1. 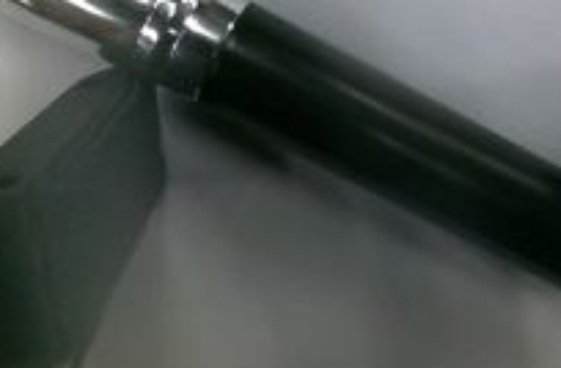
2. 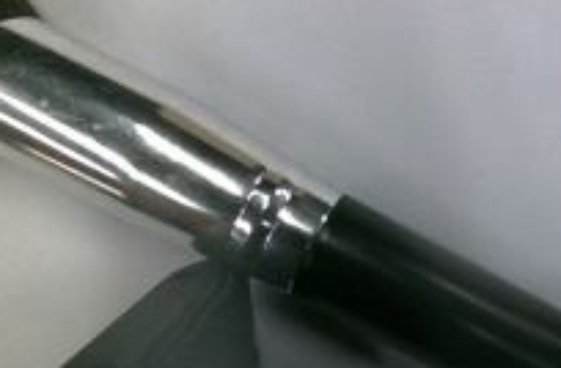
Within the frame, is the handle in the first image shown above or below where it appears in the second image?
above
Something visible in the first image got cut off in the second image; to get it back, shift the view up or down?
down
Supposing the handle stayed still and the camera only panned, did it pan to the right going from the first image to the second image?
no
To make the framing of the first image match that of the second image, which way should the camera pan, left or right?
left
